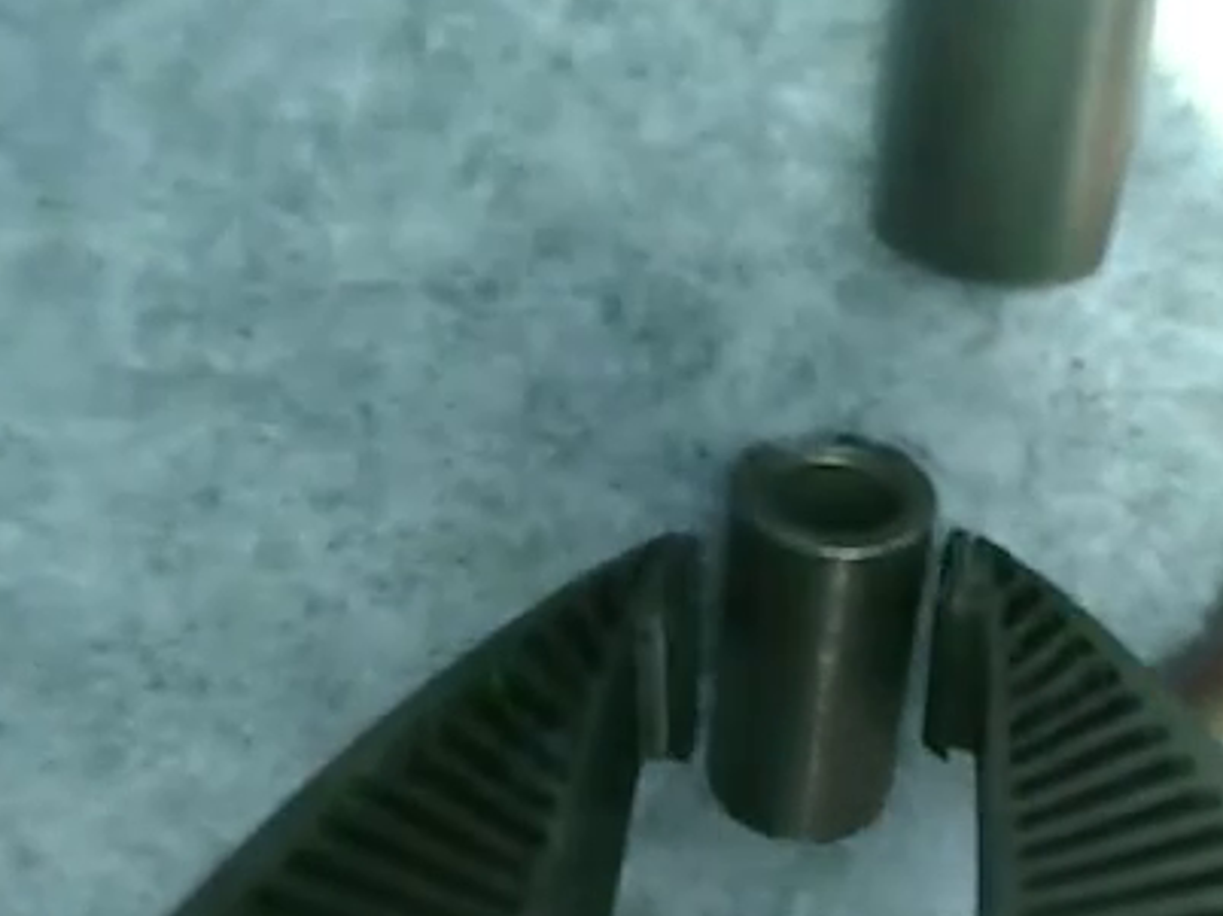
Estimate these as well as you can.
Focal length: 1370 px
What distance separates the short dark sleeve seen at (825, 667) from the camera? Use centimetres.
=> 11.3 centimetres
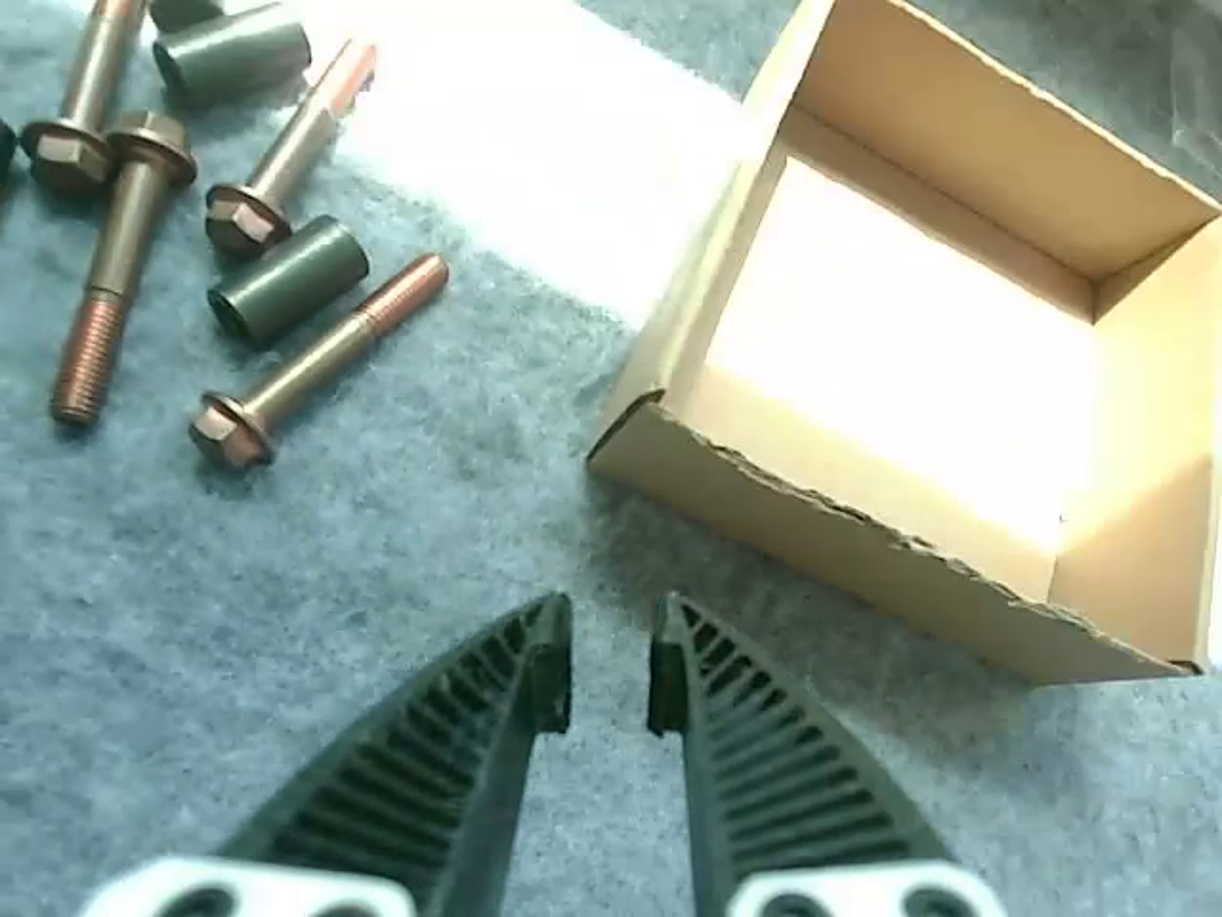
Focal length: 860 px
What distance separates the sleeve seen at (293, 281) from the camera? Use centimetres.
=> 19.7 centimetres
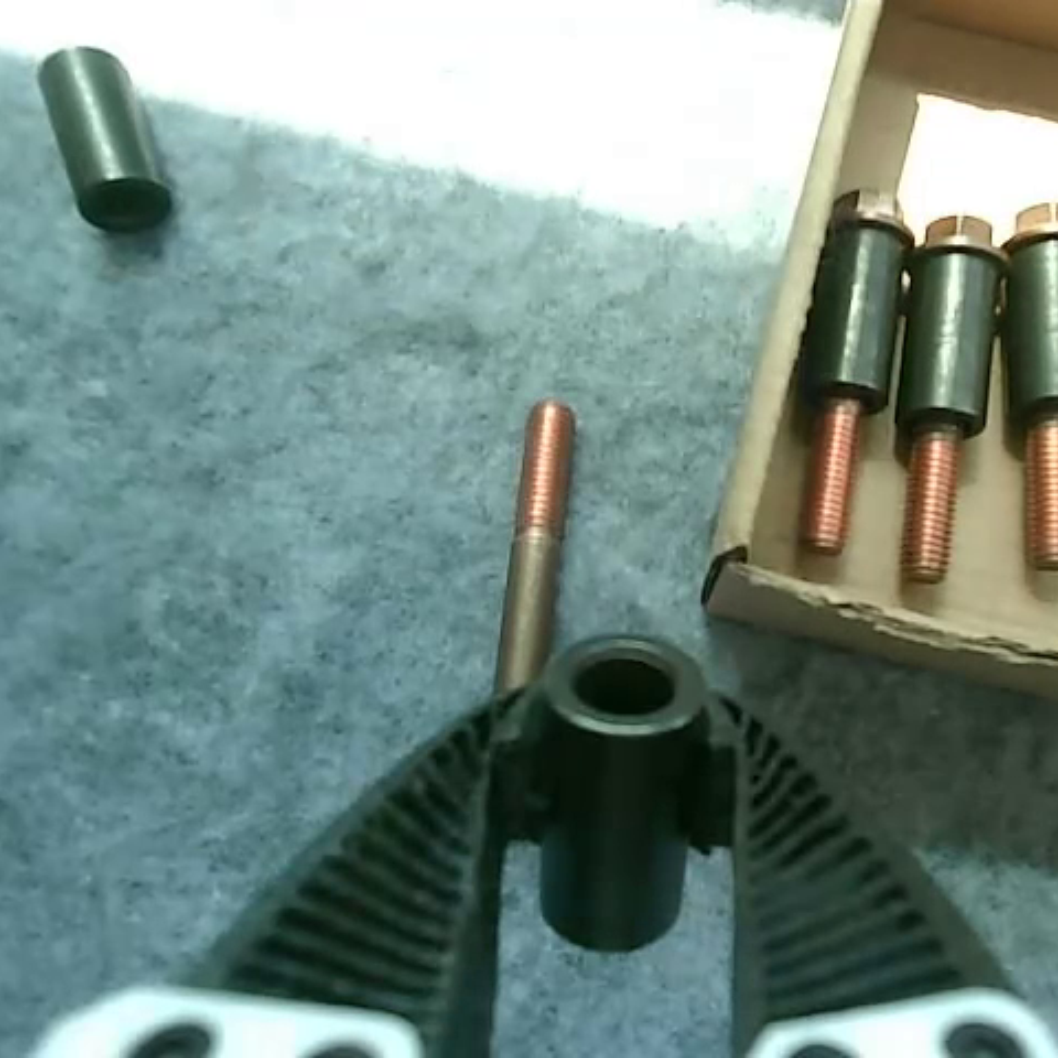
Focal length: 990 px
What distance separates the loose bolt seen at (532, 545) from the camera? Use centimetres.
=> 19.1 centimetres
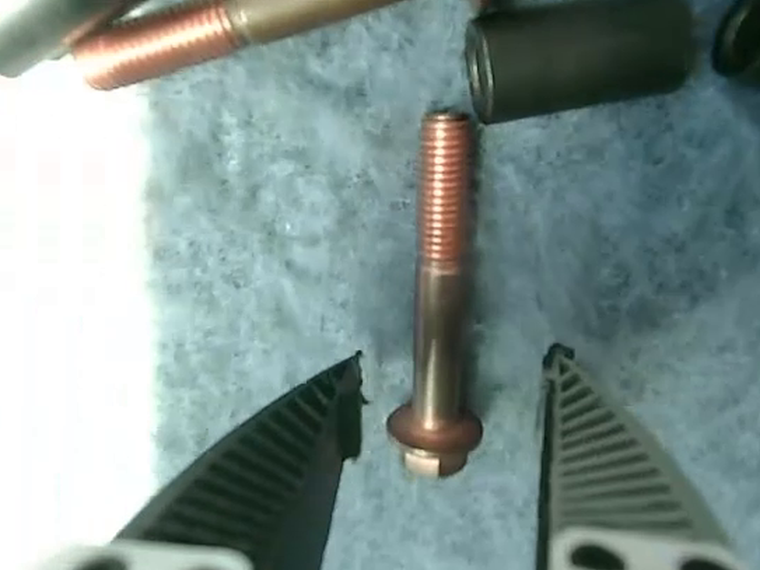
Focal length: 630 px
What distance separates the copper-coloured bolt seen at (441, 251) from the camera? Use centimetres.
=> 12.4 centimetres
